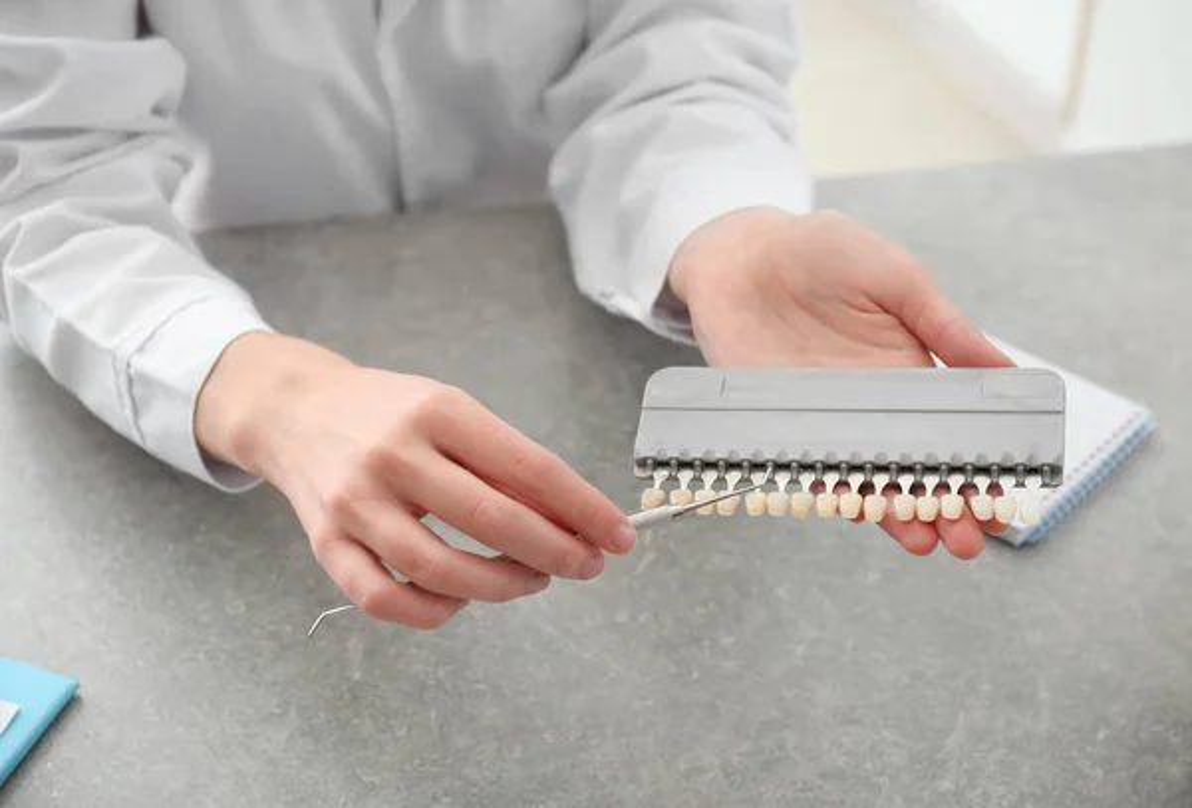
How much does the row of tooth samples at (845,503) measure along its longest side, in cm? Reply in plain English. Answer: 16.0 cm, roughly.
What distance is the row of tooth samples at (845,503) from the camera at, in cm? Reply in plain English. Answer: Around 80.0 cm.
